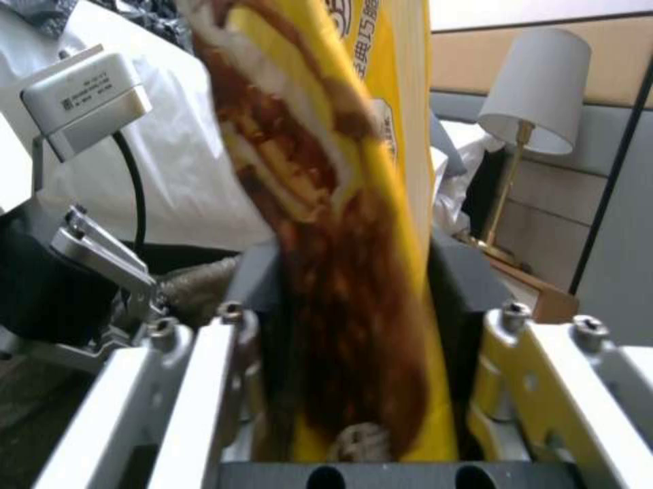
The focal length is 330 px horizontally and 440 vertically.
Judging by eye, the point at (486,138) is 49.5 in from the camera.
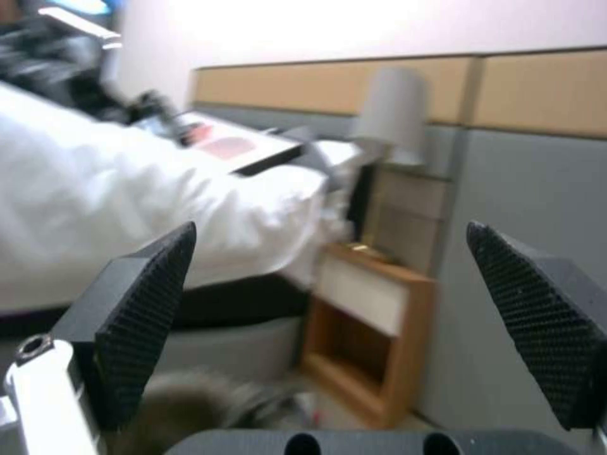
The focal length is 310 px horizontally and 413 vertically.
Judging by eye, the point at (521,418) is 39.9 in from the camera.
